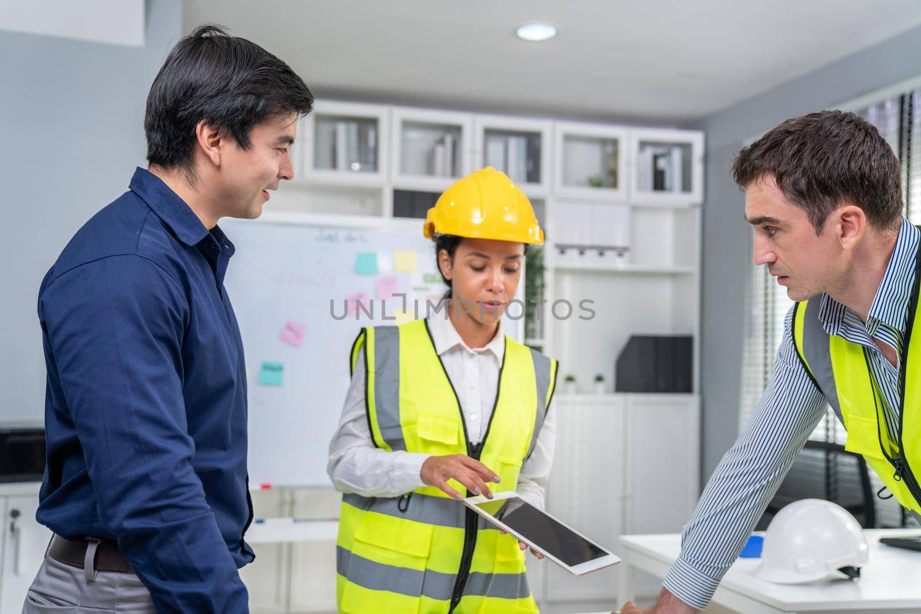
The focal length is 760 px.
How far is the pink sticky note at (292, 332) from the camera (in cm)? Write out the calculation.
Edge pixels: (281, 329), (304, 339)
Real span ≈ 10.8 cm
Span in pixels = √((304 − 281)² + (339 − 329)²) = 25 px
Depth = focal length × real span ÷ span in pixels = 760 × 10.8 ÷ 25 = 328.3 cm
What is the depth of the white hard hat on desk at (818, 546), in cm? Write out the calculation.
Edge pixels: (761, 547), (868, 547)
Real span ≈ 27.0 cm
Span in pixels = 868 − 761 = 107 px
Depth = focal length × real span ÷ span in pixels = 760 × 27.0 ÷ 107 = 191.8 cm
